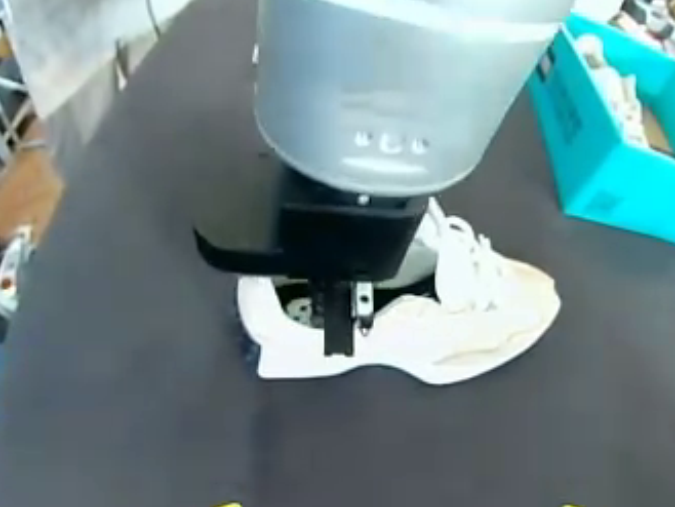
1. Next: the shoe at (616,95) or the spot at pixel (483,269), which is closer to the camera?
spot at pixel (483,269)
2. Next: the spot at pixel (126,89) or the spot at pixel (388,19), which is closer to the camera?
spot at pixel (388,19)
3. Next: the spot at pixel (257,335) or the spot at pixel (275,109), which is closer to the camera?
spot at pixel (275,109)
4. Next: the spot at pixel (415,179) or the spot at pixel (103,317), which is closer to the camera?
spot at pixel (415,179)
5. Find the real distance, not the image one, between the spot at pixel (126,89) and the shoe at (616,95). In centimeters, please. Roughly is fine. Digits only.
73
